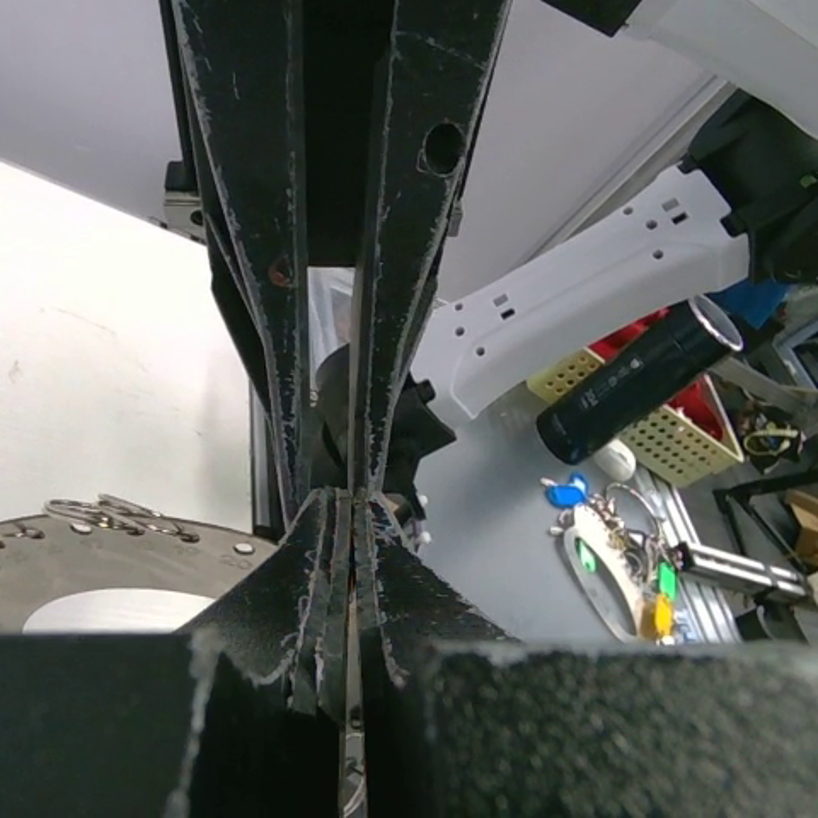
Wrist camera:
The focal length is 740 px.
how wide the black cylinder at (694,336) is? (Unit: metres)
0.066
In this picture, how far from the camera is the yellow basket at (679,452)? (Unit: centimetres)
86.2
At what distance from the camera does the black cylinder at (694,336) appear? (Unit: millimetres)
671
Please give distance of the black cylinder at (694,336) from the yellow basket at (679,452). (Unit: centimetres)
23.3
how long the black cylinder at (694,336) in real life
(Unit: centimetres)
21.1
